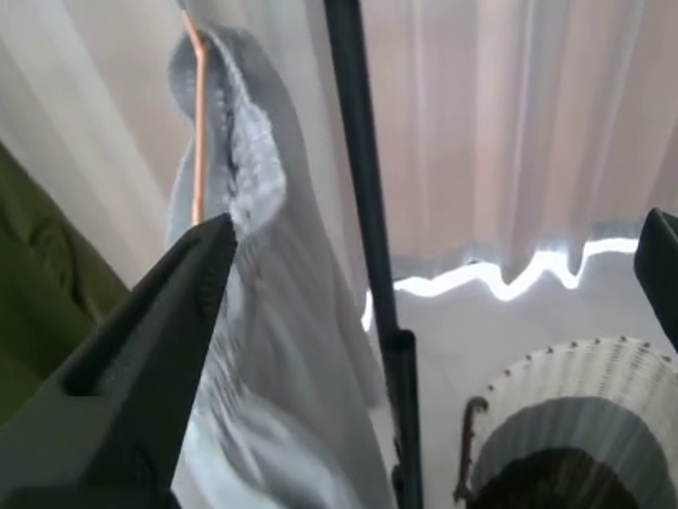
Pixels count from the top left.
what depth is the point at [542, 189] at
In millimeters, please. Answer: I'd estimate 1323 millimeters.
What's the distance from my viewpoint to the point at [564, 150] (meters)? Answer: Looks like 1.250 meters.
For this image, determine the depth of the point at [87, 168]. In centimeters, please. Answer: It's about 114.8 centimeters away.
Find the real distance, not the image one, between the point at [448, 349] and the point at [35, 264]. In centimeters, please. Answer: About 107.6 centimeters.
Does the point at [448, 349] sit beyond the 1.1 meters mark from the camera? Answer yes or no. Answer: yes
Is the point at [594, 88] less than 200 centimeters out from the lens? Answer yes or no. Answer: yes
